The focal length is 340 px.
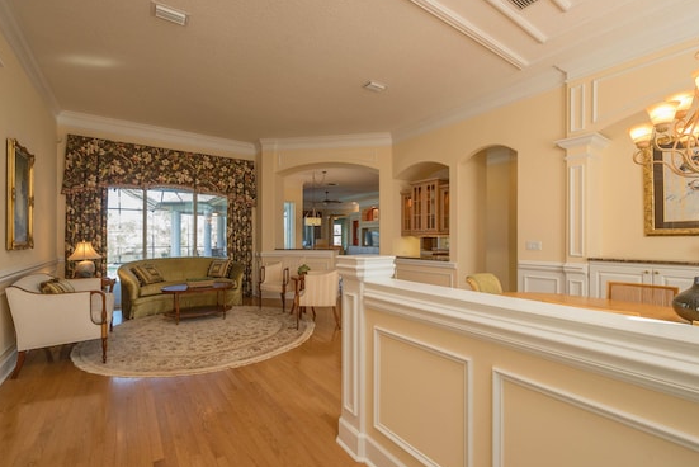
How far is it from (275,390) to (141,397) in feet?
3.32

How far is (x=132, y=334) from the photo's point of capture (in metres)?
4.09

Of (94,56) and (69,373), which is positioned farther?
(94,56)

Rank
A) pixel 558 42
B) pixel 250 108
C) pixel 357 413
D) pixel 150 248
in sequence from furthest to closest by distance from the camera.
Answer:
pixel 150 248 > pixel 250 108 > pixel 558 42 > pixel 357 413

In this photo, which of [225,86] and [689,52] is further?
[225,86]

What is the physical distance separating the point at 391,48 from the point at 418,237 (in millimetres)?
3994

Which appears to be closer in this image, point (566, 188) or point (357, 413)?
point (357, 413)

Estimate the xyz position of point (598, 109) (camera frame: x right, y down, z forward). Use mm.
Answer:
(2543, -1266, 3579)

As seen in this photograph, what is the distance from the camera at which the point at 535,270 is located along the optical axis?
4119mm

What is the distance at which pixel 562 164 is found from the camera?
12.8 ft

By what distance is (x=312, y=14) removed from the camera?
2.93m

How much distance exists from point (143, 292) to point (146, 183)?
6.54ft

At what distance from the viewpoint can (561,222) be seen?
12.8 feet

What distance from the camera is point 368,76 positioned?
410 cm

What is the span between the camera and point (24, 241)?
3336 millimetres

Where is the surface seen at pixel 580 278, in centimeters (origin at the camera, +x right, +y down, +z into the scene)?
(245, 48, 369)

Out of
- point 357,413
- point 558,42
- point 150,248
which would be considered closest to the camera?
point 357,413

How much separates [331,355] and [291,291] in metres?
2.91

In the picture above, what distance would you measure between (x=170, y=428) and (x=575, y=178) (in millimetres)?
4349

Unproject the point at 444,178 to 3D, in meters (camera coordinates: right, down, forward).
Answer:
(1.65, -0.96, 5.99)

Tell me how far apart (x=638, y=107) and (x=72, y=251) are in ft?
24.0

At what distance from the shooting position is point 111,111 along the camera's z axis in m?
5.06

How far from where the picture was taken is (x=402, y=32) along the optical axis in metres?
3.21
